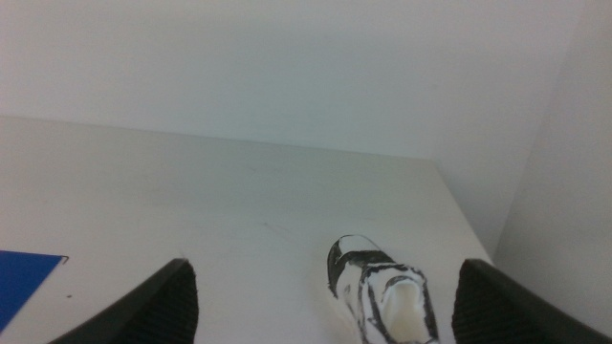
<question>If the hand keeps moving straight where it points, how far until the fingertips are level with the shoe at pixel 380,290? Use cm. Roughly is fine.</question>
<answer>~13 cm</answer>
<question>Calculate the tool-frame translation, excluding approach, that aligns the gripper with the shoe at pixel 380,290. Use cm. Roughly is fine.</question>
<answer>4 cm to the right and 9 cm down</answer>
